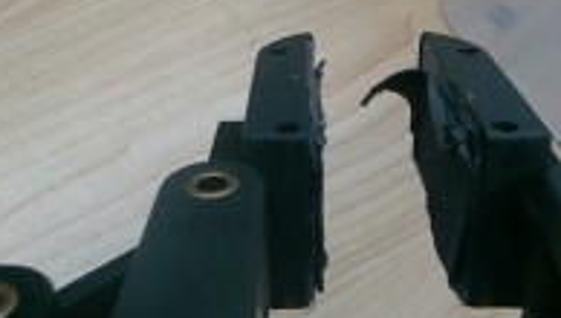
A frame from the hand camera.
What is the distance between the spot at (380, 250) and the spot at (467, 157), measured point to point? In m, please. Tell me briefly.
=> Roughly 0.140 m in a straight line.
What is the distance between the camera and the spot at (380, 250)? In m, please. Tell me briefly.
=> Looks like 0.221 m.
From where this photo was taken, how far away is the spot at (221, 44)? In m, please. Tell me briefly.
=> Roughly 0.259 m from the viewpoint.
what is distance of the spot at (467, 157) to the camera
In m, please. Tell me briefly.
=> It's 0.084 m away.
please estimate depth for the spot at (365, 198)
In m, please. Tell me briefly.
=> Approximately 0.230 m.
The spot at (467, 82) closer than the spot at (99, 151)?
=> Yes.
